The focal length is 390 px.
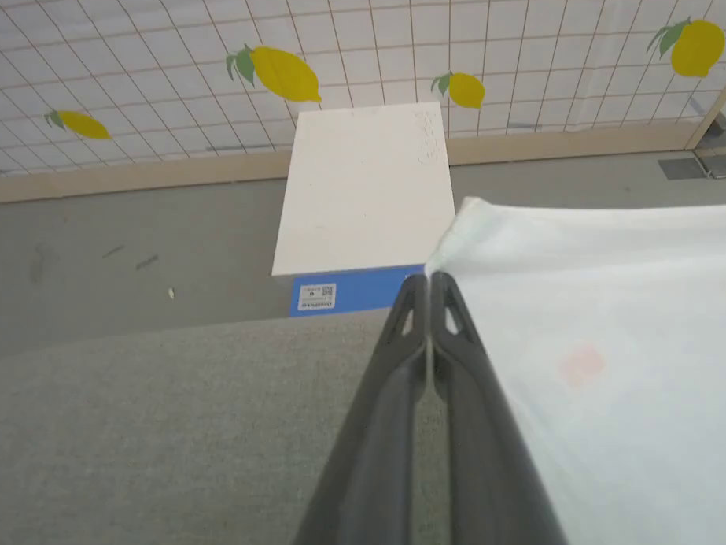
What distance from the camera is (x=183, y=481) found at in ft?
0.53

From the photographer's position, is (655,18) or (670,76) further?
(670,76)

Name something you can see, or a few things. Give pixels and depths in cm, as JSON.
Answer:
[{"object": "white block", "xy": [366, 185], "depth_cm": 52.6}, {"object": "grey floor", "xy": [71, 248], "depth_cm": 76.4}]

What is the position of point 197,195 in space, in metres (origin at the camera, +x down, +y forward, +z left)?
(-0.147, 0.775, 0.314)

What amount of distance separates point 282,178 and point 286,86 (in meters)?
0.20

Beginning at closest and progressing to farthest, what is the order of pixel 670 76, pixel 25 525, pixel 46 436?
pixel 25 525, pixel 46 436, pixel 670 76

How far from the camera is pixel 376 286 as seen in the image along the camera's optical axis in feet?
1.49

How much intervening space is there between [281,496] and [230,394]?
0.05 meters

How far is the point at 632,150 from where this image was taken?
650 millimetres

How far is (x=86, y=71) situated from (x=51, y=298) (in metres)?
0.39

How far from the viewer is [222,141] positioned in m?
0.68

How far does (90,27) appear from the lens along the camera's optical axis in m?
0.52

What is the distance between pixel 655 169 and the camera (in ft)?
2.08

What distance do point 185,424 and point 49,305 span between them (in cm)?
70.0

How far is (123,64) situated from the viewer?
1.842ft

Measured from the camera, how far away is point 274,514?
148mm

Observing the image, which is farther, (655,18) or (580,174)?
(580,174)

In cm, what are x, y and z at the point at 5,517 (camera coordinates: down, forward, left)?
(9.8, 16.6, 14.3)
